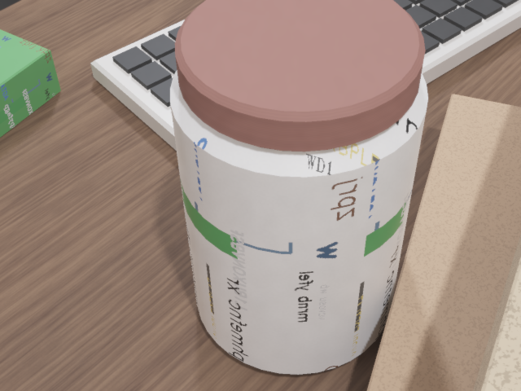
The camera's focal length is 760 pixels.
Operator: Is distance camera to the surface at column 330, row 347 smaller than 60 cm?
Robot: yep
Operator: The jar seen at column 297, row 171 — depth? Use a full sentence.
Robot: Looking through the camera, the jar seen at column 297, row 171 is about 22.1 cm away.
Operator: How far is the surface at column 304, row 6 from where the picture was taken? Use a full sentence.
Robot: Measured from the camera, the surface at column 304, row 6 is 24.7 cm away.
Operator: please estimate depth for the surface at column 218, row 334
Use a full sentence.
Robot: Relative to the camera, the surface at column 218, row 334 sits at a depth of 30.3 cm.
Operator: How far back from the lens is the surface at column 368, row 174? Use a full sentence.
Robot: The surface at column 368, row 174 is at a depth of 22.7 cm.
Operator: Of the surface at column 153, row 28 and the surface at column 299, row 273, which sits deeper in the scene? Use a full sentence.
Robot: Comparing the surface at column 153, row 28 with the surface at column 299, row 273, the object at greater depth is the surface at column 153, row 28.
